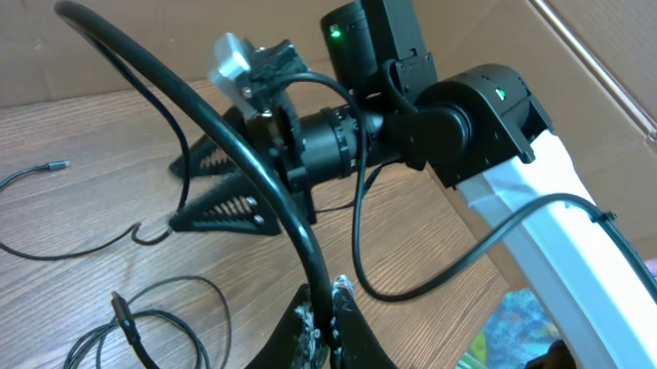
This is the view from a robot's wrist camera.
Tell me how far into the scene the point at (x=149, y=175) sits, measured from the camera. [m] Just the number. 0.581
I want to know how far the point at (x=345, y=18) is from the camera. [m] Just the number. 0.246
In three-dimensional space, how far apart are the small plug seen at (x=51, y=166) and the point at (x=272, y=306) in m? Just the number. 0.416
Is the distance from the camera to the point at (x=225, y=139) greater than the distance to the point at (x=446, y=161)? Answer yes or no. No
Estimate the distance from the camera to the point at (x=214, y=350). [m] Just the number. 0.505
